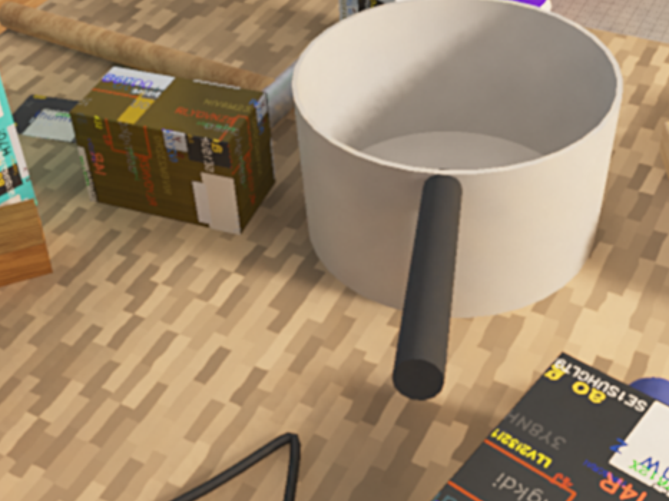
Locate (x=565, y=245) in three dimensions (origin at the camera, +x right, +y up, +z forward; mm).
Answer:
(139, 3, 638)

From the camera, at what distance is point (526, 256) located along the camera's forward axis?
24.54 inches

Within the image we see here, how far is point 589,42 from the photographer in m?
0.67

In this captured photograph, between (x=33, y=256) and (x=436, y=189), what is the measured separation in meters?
0.28

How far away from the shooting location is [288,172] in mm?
766

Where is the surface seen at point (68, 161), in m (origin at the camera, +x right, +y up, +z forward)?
(-0.205, 0.069, 0.789)

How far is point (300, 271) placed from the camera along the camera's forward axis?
687 millimetres

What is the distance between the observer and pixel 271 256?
698mm

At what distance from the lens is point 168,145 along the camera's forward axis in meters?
0.68

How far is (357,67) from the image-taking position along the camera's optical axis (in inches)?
28.67

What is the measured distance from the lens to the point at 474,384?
2.002 ft
